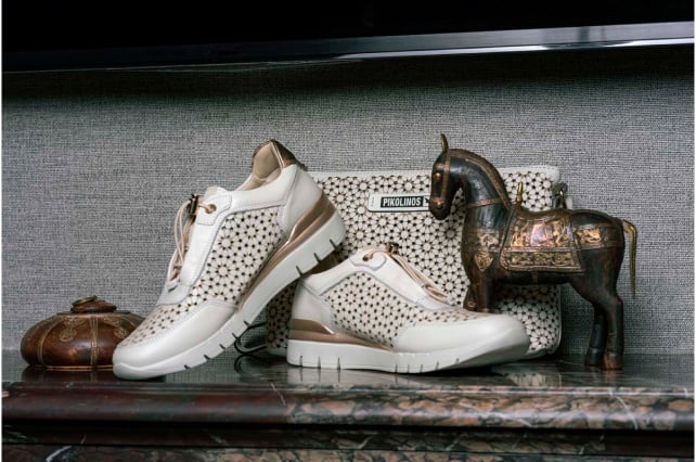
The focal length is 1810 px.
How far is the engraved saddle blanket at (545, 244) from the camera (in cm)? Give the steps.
Edges: (500, 250), (578, 250)
Real span across the line of sight ≈ 7.4 cm
Span in pixels = 578 − 500 = 78 px
Distance = focal length × real span / span in pixels = 1810 × 7.4 / 78 = 171.7 cm
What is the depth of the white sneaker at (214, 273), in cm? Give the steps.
Edges: (112, 371), (317, 183)
Real span across the line of sight ≈ 26.7 cm
Span in pixels = √((317 − 112)² + (371 − 183)²) = 278 px
Distance = focal length × real span / span in pixels = 1810 × 26.7 / 278 = 173.8 cm
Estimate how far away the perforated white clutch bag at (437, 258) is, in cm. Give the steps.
Edges: (310, 173), (562, 173)
Real span across the line of sight ≈ 26.0 cm
Span in pixels = 562 − 310 = 252 px
Distance = focal length × real span / span in pixels = 1810 × 26.0 / 252 = 186.7 cm
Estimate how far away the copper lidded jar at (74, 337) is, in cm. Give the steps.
Edges: (25, 332), (132, 331)
Real span across the line of sight ≈ 10.4 cm
Span in pixels = √((132 − 25)² + (332 − 331)²) = 107 px
Distance = focal length × real span / span in pixels = 1810 × 10.4 / 107 = 175.9 cm
